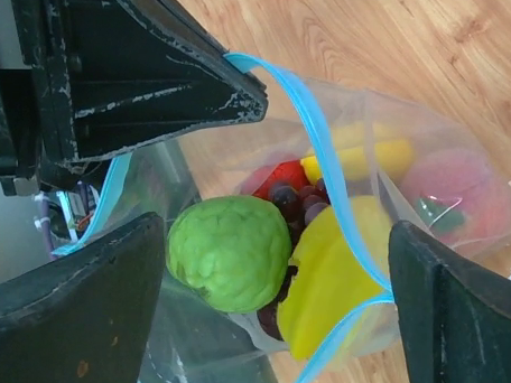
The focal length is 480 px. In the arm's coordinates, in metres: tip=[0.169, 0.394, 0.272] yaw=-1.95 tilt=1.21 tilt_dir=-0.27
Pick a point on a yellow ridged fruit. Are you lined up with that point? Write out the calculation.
Yellow ridged fruit: pixel (328, 278)
Where the gripper would land if lowered vertically: (347, 268)
Gap right in the image ≈ -0.011 m
Gap up in the image ≈ -0.004 m
Image right, in the arm's axes = (cos(yaw), sin(yaw)) = (cos(-1.95), sin(-1.95)) = (-0.370, -0.929)
Image up, in the arm's axes = (-sin(yaw), cos(yaw)) = (0.929, -0.370)
Move = gap right * image right + gap up * image up = -0.011 * (-0.370, -0.929) + (-0.004) * (0.929, -0.370) = (0.000, 0.012) m
New position = tip + move = (0.169, 0.394) + (0.000, 0.012) = (0.169, 0.406) m
Distance to move = sqrt(0.000^2 + 0.012^2) = 0.012 m
Lined up (within 0.02 m)? 0.012 < 0.02, so yes
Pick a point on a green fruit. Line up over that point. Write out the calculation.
Green fruit: pixel (231, 252)
Where the gripper would land if lowered vertically: (347, 268)
Gap right in the image ≈ -0.061 m
Gap up in the image ≈ 0.009 m
Image right, in the arm's axes = (cos(yaw), sin(yaw)) = (cos(-1.95), sin(-1.95)) = (-0.370, -0.929)
Image up, in the arm's axes = (-sin(yaw), cos(yaw)) = (0.929, -0.370)
Move = gap right * image right + gap up * image up = -0.061 * (-0.370, -0.929) + 0.009 * (0.929, -0.370) = (0.031, 0.053) m
New position = tip + move = (0.169, 0.394) + (0.031, 0.053) = (0.200, 0.447) m
Distance to move = sqrt(0.031^2 + 0.053^2) = 0.061 m
Lined up to begin with (within 0.02 m)? 0.061 >= 0.02, so no
